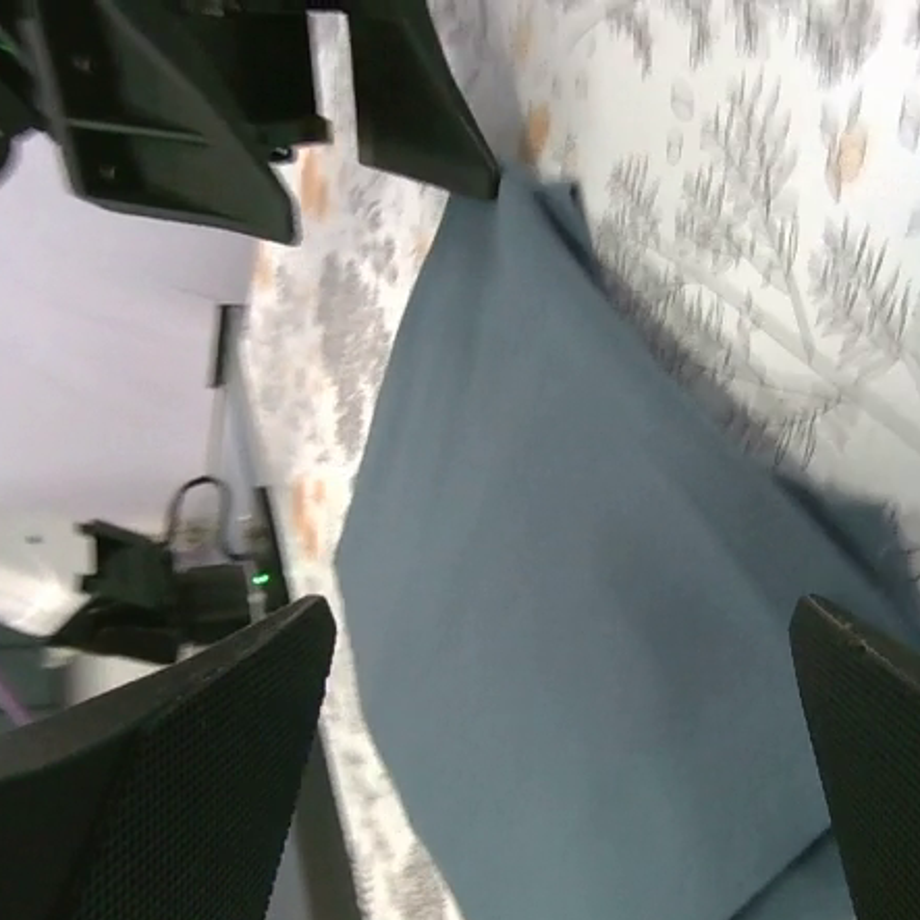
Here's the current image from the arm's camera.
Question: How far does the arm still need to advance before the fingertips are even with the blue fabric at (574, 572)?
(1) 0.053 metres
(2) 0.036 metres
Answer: 1

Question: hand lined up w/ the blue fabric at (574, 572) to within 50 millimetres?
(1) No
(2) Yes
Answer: 1

